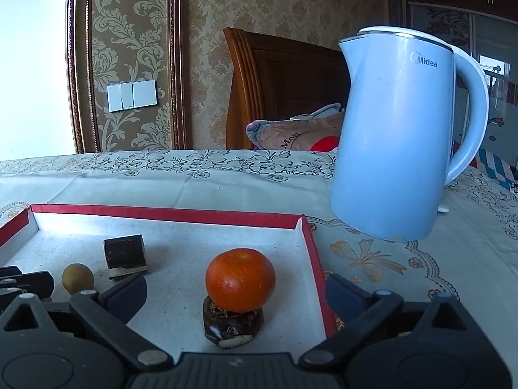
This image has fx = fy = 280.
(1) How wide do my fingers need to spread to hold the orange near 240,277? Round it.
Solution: 0.04 m.
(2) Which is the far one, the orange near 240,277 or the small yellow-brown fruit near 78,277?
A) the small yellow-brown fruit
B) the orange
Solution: A) the small yellow-brown fruit
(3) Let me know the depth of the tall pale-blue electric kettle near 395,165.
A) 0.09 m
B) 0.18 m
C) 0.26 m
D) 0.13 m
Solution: C) 0.26 m
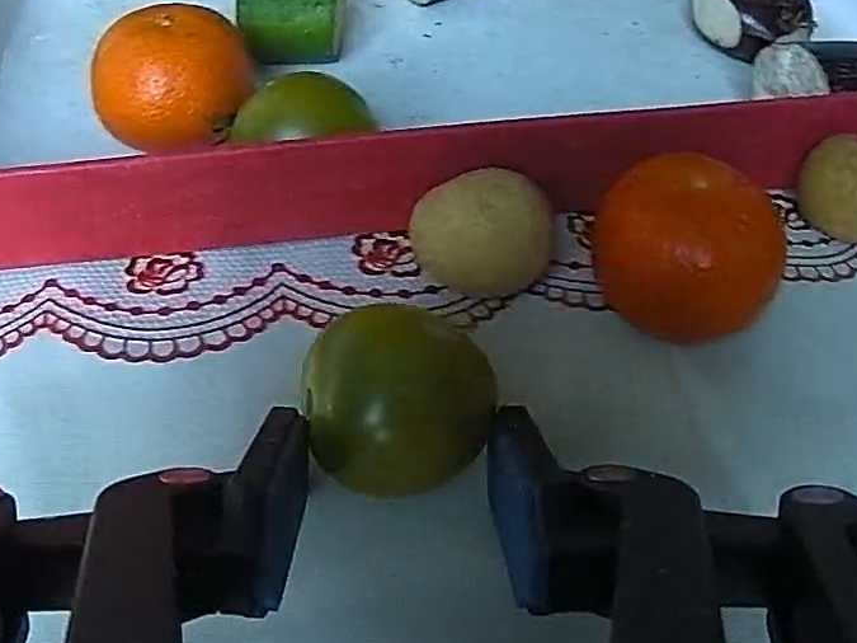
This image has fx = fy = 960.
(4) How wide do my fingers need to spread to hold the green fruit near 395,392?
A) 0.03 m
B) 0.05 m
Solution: A) 0.03 m
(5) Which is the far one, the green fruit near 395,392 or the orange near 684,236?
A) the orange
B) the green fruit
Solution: A) the orange
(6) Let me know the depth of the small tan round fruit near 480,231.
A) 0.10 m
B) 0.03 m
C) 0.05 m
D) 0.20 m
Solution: D) 0.20 m
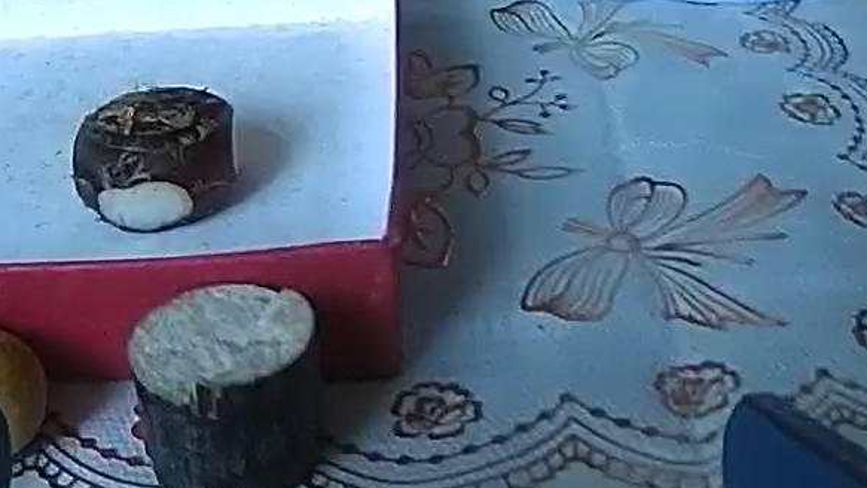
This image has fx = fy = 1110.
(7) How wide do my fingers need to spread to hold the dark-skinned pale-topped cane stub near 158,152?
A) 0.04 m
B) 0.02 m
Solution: A) 0.04 m
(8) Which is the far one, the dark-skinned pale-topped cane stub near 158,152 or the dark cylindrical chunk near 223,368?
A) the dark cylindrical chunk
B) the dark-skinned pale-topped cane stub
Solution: B) the dark-skinned pale-topped cane stub
